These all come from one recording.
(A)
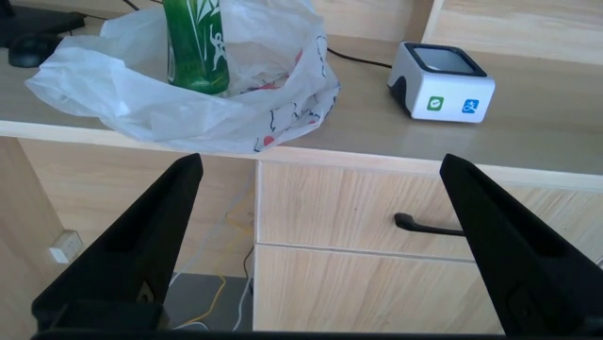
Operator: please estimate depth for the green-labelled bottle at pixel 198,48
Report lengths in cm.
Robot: 31.8 centimetres
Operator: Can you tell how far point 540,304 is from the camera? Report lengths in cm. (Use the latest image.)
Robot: 7.2 centimetres
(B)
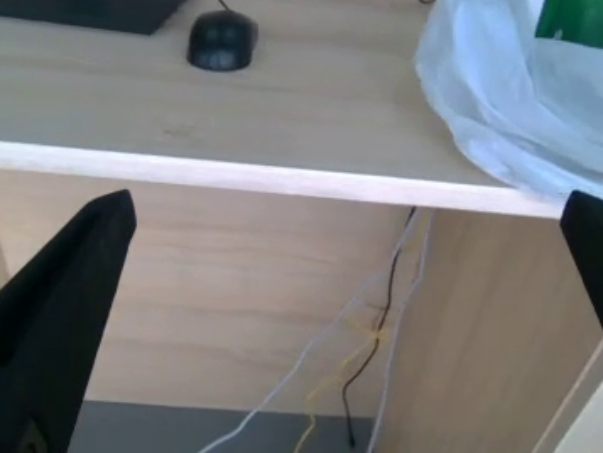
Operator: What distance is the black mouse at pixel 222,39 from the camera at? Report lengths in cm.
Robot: 40.1 centimetres
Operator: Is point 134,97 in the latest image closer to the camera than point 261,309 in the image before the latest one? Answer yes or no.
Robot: yes
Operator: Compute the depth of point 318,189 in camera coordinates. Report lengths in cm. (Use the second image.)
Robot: 31.8 centimetres
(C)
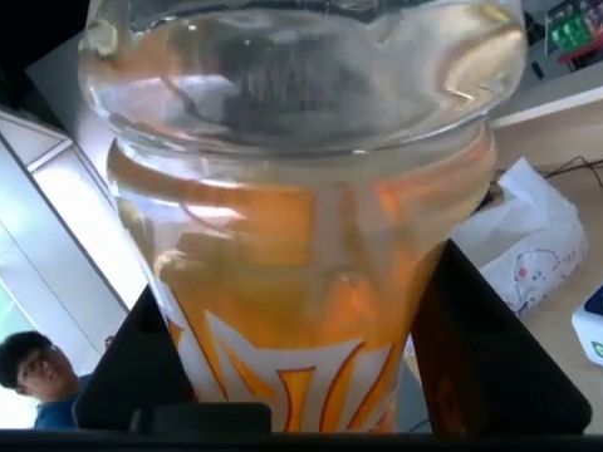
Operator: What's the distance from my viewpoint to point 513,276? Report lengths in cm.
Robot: 52.1 centimetres
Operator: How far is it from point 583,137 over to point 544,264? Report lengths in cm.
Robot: 45.5 centimetres
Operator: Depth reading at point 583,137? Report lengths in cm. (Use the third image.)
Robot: 82.4 centimetres
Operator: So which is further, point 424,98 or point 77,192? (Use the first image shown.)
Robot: point 77,192
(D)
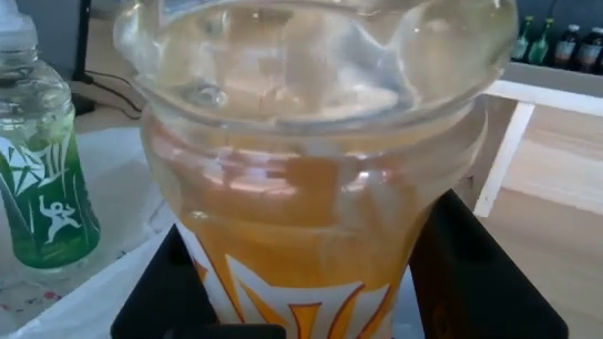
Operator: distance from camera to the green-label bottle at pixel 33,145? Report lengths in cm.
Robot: 25.2 centimetres
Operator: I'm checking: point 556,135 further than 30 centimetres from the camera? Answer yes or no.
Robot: yes
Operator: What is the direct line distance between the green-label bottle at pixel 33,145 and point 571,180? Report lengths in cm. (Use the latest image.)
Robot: 59.9 centimetres
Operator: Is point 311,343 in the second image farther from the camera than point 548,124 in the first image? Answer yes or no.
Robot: yes
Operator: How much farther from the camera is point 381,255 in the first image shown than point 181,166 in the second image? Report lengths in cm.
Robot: 10.4 centimetres
